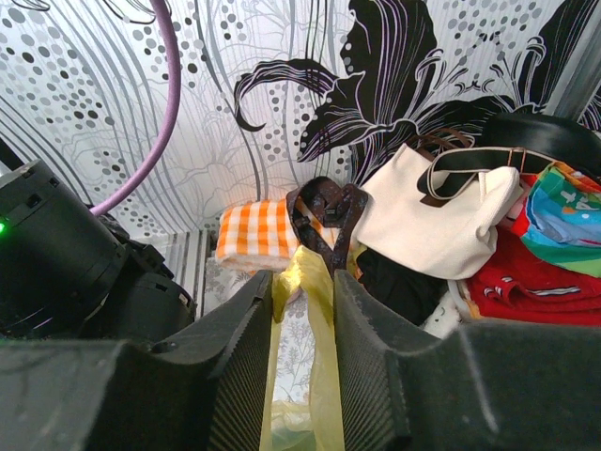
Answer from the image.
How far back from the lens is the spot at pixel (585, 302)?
roughly 52.2 centimeters

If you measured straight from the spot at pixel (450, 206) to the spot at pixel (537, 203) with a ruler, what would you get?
roughly 13.3 centimeters

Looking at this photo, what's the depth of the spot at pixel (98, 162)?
roughly 68.5 centimeters

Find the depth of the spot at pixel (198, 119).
roughly 64.5 centimeters

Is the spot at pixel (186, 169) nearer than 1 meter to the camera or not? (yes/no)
yes

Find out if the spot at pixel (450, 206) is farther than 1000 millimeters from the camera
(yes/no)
no

